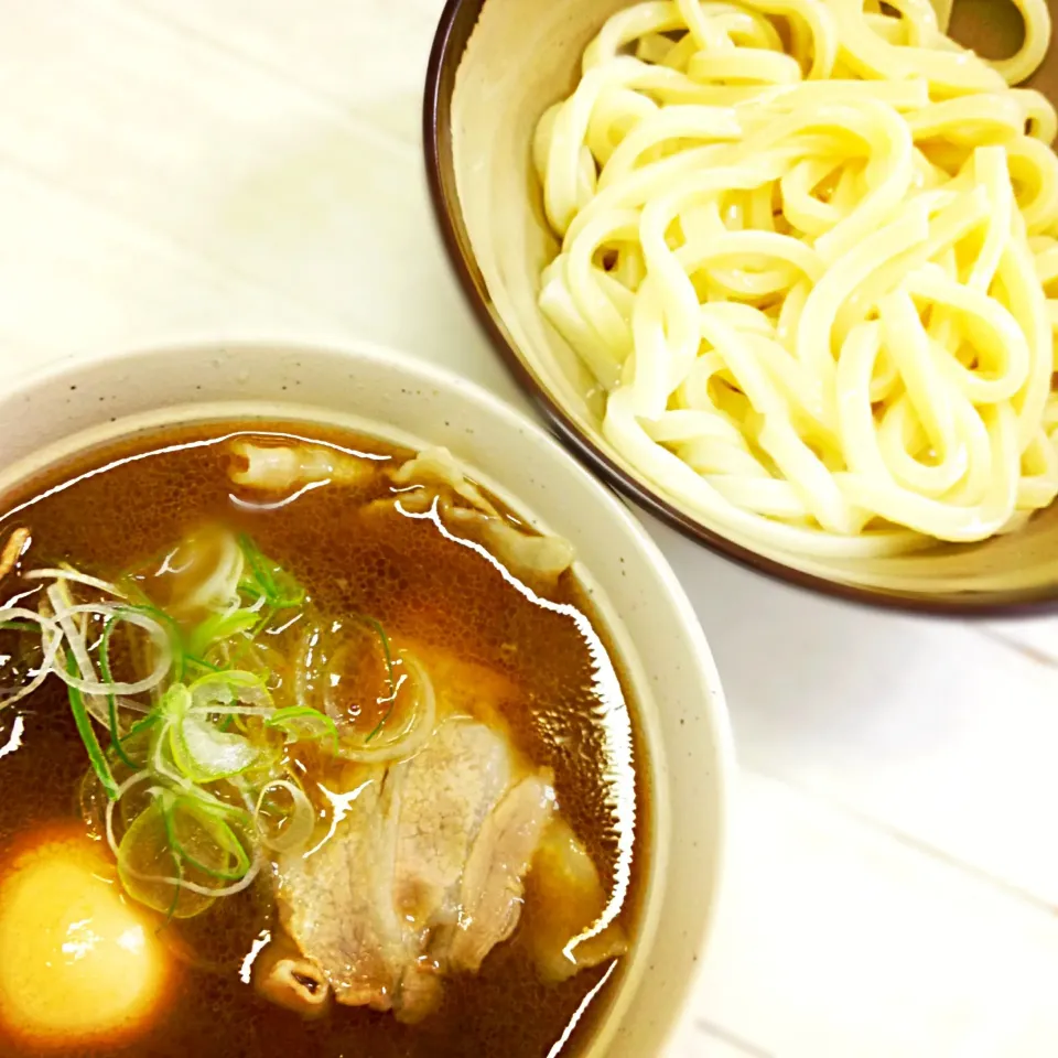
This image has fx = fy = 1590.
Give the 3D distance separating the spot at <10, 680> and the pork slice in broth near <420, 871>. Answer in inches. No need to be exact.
3 inches
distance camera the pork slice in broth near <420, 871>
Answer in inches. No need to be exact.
11 inches
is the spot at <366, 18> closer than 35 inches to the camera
Yes
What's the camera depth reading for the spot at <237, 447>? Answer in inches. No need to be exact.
12 inches
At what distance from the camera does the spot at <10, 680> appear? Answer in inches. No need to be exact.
11 inches
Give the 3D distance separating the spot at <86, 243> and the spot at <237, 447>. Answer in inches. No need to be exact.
3 inches
